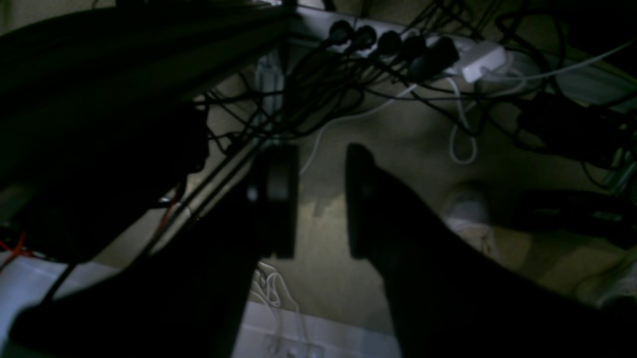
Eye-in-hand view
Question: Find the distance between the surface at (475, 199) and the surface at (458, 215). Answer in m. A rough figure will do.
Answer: ~0.07 m.

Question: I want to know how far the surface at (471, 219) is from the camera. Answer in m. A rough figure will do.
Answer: ~0.79 m.

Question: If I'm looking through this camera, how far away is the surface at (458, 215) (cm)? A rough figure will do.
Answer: ~80 cm.

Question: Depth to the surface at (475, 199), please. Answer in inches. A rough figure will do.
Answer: ~31 in.

